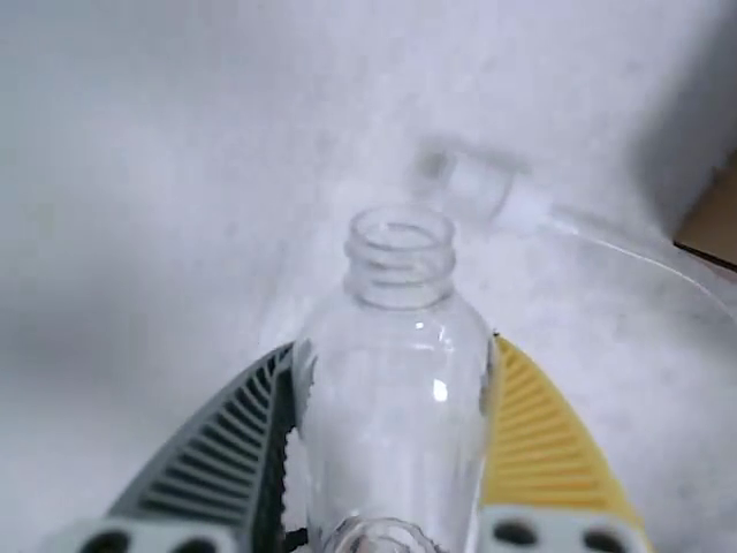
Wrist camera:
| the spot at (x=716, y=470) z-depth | 0.249 m. |
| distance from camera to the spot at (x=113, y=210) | 0.213 m. |
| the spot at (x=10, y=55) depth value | 0.196 m. |
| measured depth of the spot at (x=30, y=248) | 0.217 m. |
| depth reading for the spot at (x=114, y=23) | 0.194 m. |
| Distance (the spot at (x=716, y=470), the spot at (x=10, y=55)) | 0.354 m. |
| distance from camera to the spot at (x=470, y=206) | 0.212 m. |
